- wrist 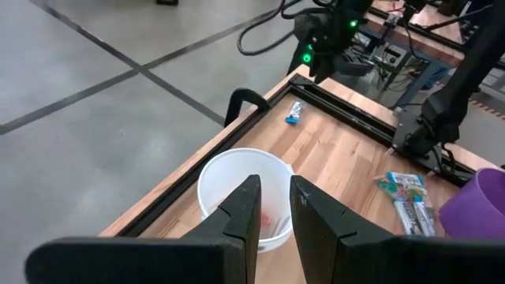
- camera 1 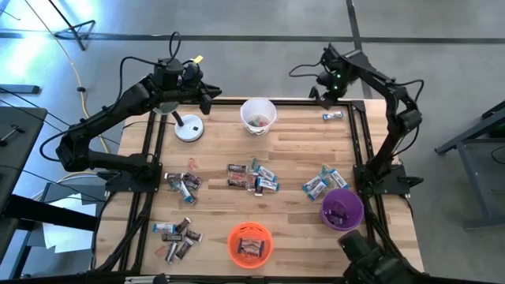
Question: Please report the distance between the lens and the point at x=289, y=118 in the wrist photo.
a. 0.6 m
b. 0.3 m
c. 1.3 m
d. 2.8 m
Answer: a

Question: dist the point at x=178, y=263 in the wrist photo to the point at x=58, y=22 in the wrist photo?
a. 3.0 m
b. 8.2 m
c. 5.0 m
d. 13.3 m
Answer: a

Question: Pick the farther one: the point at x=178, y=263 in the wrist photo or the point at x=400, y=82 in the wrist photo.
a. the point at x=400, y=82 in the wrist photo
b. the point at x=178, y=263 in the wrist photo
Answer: a

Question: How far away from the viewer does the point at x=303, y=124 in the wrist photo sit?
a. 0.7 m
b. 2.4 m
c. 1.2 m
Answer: a

